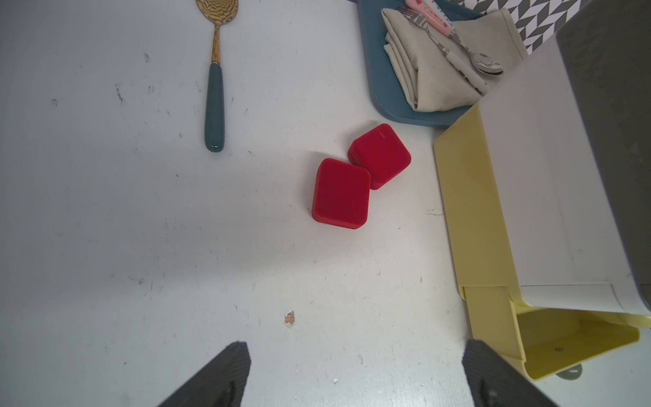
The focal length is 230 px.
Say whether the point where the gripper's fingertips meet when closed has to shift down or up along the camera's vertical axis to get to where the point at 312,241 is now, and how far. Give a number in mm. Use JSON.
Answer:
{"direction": "up", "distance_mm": 26}

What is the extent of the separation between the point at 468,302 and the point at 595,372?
0.830 feet

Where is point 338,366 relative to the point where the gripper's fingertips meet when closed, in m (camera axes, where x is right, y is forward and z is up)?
(-0.005, 0.119, -0.082)

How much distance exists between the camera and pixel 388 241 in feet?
0.858

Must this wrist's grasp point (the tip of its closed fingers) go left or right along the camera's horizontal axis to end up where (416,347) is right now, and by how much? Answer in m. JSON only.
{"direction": "right", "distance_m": 0.078}

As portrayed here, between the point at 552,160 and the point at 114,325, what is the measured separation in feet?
1.186

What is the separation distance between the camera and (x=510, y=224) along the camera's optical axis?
0.216 m

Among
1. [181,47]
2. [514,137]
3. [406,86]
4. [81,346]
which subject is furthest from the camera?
[406,86]

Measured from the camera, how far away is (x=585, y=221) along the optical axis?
16.4 centimetres

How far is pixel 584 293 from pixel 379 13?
0.387 meters

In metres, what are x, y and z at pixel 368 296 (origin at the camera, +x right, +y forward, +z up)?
(0.027, 0.239, -0.079)

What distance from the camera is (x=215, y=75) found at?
23.2 cm

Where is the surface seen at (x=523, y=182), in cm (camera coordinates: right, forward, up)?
(16.1, 20.4, 2.9)

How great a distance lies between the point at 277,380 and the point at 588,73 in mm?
327

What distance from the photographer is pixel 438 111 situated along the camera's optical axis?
331mm

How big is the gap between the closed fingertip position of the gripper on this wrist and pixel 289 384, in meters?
0.142

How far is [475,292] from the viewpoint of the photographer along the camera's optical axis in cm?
25.3

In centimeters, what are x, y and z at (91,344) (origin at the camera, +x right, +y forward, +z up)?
(-18.3, 16.4, -8.6)

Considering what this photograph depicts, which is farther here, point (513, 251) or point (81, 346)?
point (513, 251)

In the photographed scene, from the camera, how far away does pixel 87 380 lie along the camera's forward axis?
0.524ft

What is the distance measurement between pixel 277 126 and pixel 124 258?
0.580 feet

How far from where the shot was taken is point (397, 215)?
27.4 cm

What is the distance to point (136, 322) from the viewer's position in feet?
0.575

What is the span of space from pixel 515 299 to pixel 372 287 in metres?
0.132

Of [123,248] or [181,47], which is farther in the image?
[181,47]

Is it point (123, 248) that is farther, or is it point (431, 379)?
point (431, 379)

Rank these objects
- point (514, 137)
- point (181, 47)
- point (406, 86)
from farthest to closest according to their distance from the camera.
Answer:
point (406, 86) > point (181, 47) > point (514, 137)
